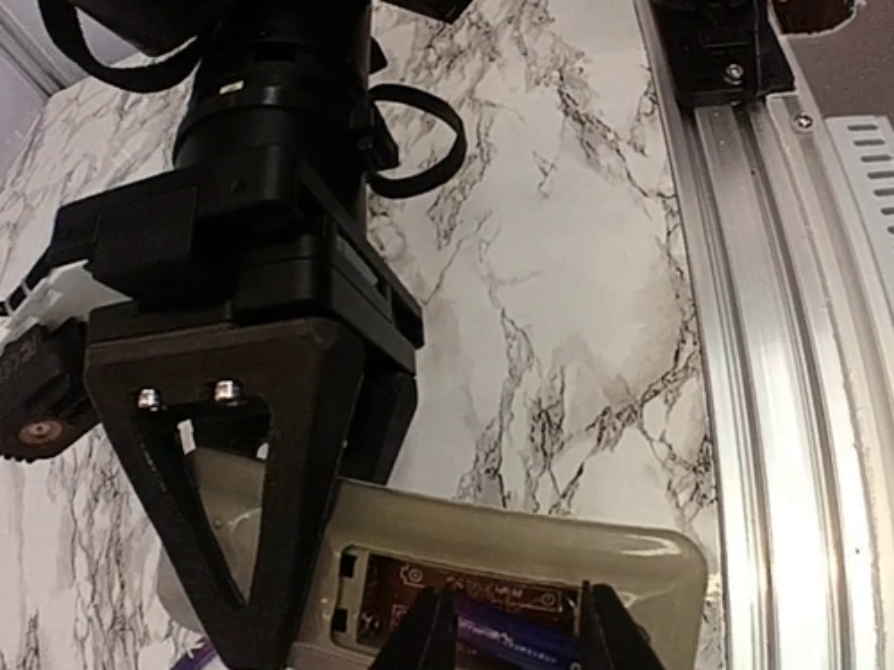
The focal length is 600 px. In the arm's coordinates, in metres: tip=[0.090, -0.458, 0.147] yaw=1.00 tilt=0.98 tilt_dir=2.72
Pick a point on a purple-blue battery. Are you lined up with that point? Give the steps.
Purple-blue battery: pixel (514, 636)
Where the gripper would land if lowered vertically: (541, 614)
Offset right in the picture ≈ -0.005 m
Offset up in the picture ≈ -0.004 m
Picture right, in the arm's axes = (cos(yaw), sin(yaw)) = (cos(1.00), sin(1.00)) = (0.540, 0.841)
Picture up, in the arm's axes = (-sin(yaw), cos(yaw)) = (-0.841, 0.540)
Move = offset right × picture right + offset up × picture up = -0.005 × (0.540, 0.841) + (-0.004) × (-0.841, 0.540) = (0.001, -0.006) m
Goal = tip + move = (0.090, -0.458) + (0.001, -0.006) = (0.091, -0.464) m
Distance to move = √(0.001² + (-0.006)²) = 0.006 m
Lined up (within 0.02 m)? 0.006 < 0.02, so yes
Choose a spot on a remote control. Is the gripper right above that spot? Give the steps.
Remote control: pixel (642, 563)
Where the gripper would land if lowered vertically: (541, 614)
Offset right in the picture ≈ 0.022 m
Offset up in the picture ≈ 0.009 m
Picture right, in the arm's axes = (cos(yaw), sin(yaw)) = (cos(1.00), sin(1.00)) = (0.540, 0.841)
Picture up, in the arm's axes = (-sin(yaw), cos(yaw)) = (-0.841, 0.540)
Move = offset right × picture right + offset up × picture up = 0.022 × (0.540, 0.841) + 0.009 × (-0.841, 0.540) = (0.004, 0.023) m
Goal = tip + move = (0.090, -0.458) + (0.004, 0.023) = (0.094, -0.435) m
Distance to move = √(0.004² + 0.023²) = 0.023 m
Lined up (within 0.02 m)? 0.023 ≥ 0.02, so no
